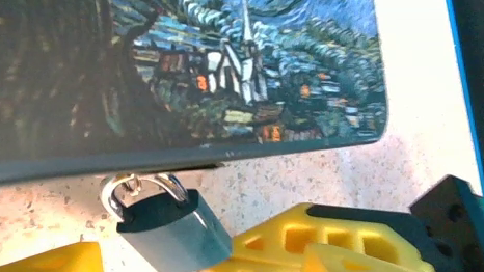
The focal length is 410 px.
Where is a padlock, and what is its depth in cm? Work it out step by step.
Position in the image: (171, 227)
Endpoints: (131, 244), (201, 195)
Size in the image = √((201 − 131)² + (244 − 195)²) = 85 px
Real size ≈ 2.3 cm
Depth = focal length × real size ÷ size in the image = 410 × 2.3 ÷ 85 = 11.1 cm
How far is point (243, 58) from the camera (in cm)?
8.3
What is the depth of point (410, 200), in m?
0.334
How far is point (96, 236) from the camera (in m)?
0.137
